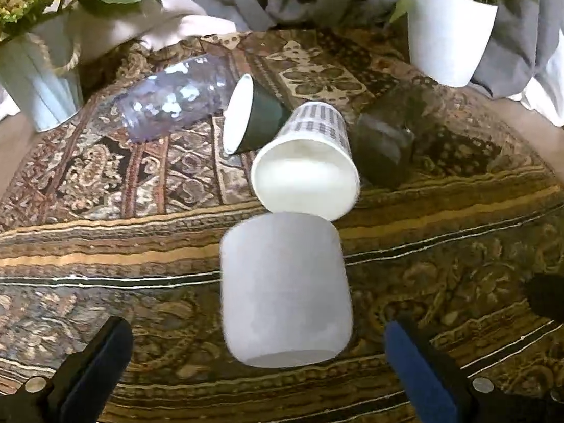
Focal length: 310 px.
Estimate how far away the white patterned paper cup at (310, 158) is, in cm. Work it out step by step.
Physical size ≈ 6.3 cm
Opposite edges: (260, 150), (356, 166)
Apparent size = √((356 − 260)² + (166 − 150)²) = 97 px
Distance from the camera = focal length × physical size ÷ apparent size = 310 × 6.3 ÷ 97 = 20.1 cm
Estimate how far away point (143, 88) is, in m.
0.279
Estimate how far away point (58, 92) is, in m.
0.356
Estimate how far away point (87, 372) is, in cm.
7.4
